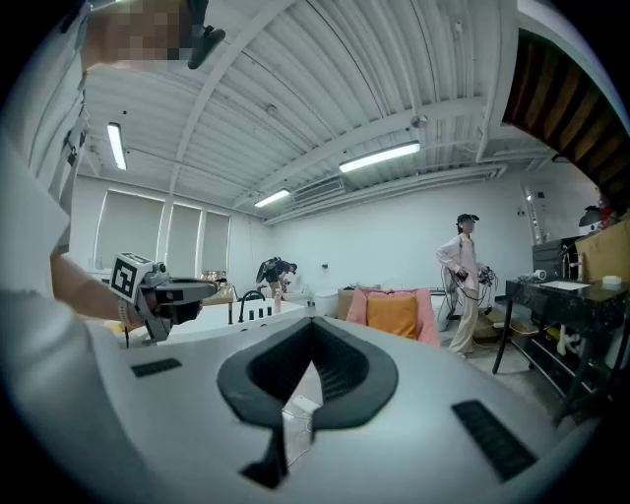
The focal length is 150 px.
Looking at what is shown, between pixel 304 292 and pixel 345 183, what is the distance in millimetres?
2782

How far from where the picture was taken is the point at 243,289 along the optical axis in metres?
4.188

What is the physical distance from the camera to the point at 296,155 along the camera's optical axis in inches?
90.33

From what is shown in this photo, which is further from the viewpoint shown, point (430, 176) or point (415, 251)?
point (415, 251)

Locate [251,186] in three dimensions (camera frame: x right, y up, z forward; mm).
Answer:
(-1485, 1432, 3235)

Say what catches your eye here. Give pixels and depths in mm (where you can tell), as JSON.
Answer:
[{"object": "pillow", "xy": [392, 317], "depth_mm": 912}, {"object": "person", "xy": [461, 282]}, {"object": "armchair", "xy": [426, 313], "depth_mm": 837}]

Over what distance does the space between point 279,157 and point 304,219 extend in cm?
215.2

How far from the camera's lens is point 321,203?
135.52 inches

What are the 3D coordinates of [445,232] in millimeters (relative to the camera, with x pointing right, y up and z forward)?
(2406, 257, 2198)

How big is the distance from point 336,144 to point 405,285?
2738 millimetres

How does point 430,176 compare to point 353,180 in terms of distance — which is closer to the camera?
point 430,176

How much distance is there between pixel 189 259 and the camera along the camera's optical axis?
3.178 metres

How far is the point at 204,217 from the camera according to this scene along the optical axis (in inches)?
138.19

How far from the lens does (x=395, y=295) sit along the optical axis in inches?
43.55

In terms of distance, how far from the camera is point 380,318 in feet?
3.125

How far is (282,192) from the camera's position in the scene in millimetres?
2946

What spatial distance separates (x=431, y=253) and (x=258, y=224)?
480.2cm
